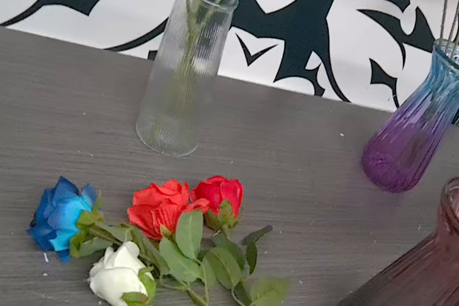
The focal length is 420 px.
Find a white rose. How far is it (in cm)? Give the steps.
Pixel: (114, 279)
Endpoints: (100, 258), (146, 293)
Apparent size = √((146 − 100)² + (293 − 258)²) = 58 px
Real size ≈ 5.1 cm
Depth = focal length × real size / apparent size = 420 × 5.1 / 58 = 36.9 cm
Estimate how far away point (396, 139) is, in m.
0.682
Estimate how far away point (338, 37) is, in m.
0.824
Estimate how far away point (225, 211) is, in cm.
49.2
